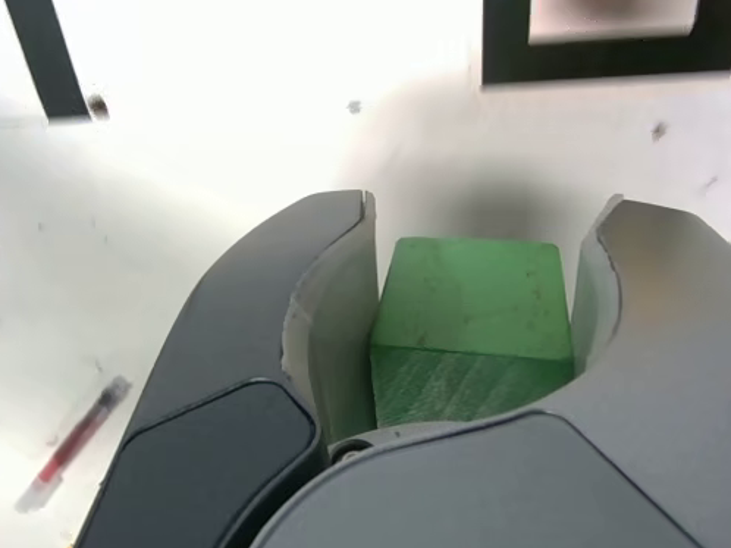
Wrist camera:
From the lens, point (157, 315) is about 29.9 cm away.
Between point (159, 185) and point (520, 59), the one more in the foreground is point (520, 59).
From the look of it, point (49, 485) is 36.6 cm from the camera.
Measured from the camera, point (310, 182) is 25.5 cm away.
The estimated depth of point (549, 81) from the camera is 22.5 cm.
